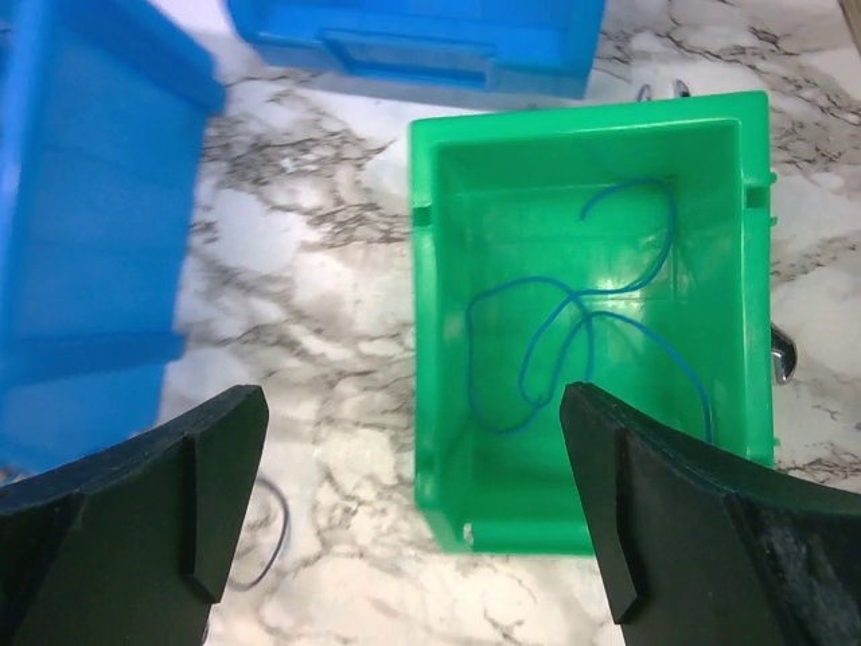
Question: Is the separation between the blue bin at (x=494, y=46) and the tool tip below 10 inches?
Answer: yes

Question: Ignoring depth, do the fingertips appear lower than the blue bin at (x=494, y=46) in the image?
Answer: yes

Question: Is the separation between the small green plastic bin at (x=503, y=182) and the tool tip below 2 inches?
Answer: no

